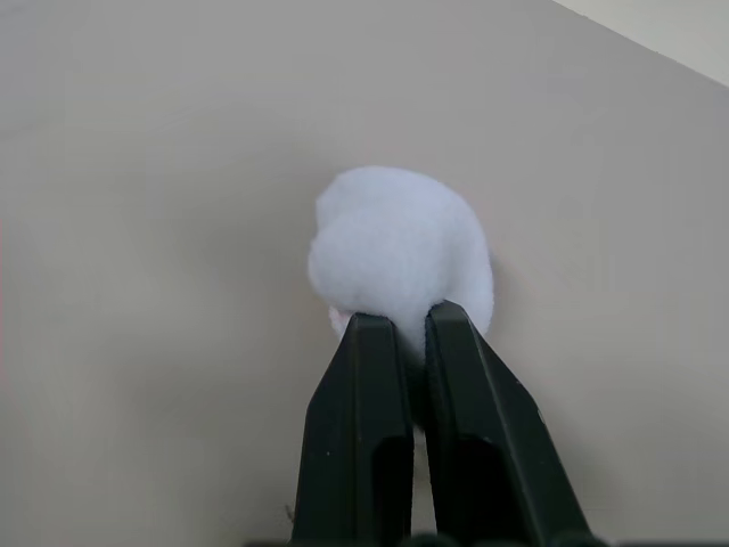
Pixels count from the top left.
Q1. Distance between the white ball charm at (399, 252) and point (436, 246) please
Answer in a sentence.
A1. The estimated distance from point (436, 246) to the white ball charm at (399, 252) is 0.009 m.

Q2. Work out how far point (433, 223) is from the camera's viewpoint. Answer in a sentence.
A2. The camera is separated from point (433, 223) by 0.092 m.

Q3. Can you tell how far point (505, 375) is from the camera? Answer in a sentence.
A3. The distance between the lens and point (505, 375) is 0.068 m.

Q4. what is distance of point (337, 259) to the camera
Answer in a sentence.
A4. The distance from the camera to point (337, 259) comes out to 0.086 m.

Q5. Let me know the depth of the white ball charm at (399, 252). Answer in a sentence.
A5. Relative to the camera, the white ball charm at (399, 252) sits at a depth of 0.082 m.

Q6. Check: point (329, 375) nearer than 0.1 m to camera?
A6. Yes

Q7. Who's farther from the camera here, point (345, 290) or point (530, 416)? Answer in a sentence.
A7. Between point (530, 416) and point (345, 290), the one that lies farther from the camera is point (345, 290).

